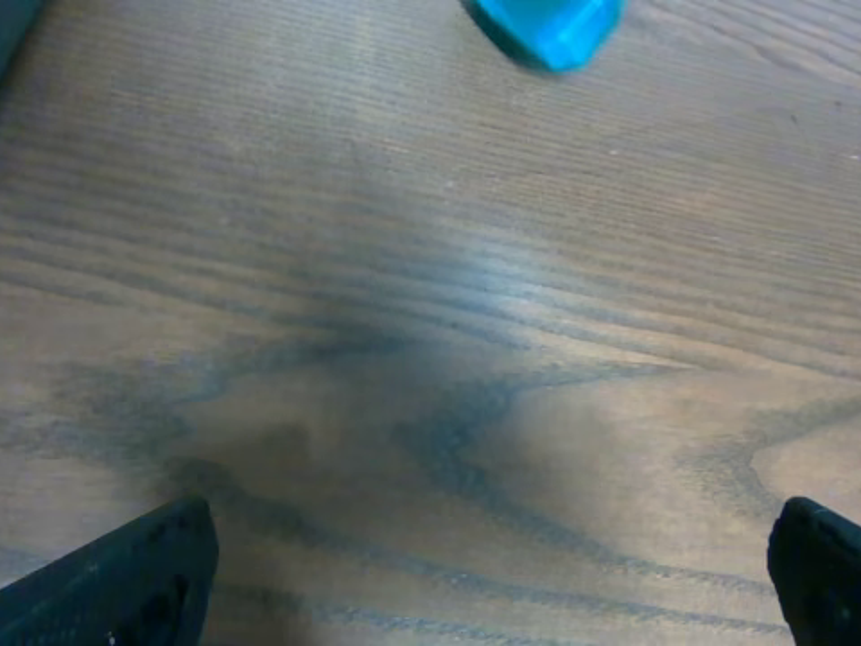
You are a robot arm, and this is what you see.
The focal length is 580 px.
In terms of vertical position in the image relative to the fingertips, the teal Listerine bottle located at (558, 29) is further up.
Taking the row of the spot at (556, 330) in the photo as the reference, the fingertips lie below it.
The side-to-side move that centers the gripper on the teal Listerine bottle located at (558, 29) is 3 centimetres to the right.
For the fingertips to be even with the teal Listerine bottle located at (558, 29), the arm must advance 21 centimetres.
